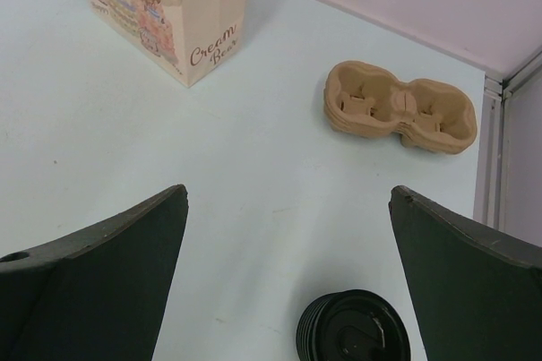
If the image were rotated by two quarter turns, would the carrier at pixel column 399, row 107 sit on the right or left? Left
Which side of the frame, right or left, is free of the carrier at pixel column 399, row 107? Left
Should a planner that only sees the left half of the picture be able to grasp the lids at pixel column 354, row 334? No
